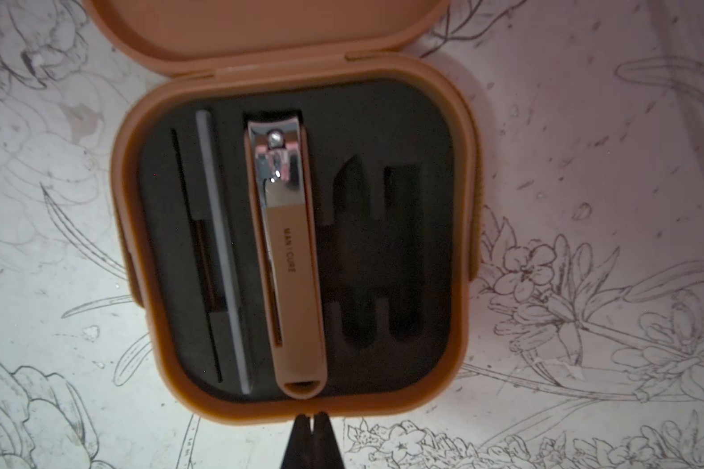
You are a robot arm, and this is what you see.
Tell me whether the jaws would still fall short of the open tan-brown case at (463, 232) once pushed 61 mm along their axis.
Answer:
no
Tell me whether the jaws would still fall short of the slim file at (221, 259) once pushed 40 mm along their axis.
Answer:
no
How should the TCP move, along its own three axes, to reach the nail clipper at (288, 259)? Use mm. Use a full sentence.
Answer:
Shift 8 mm to the left, 46 mm up and 23 mm forward.
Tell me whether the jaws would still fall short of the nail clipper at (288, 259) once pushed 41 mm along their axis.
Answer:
no
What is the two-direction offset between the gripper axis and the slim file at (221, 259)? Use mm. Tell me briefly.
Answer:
Shift 30 mm to the left and 44 mm up.
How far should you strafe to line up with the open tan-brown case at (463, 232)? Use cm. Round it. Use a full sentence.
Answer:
The side-to-side move that centers the gripper on the open tan-brown case at (463, 232) is 5 cm to the right.
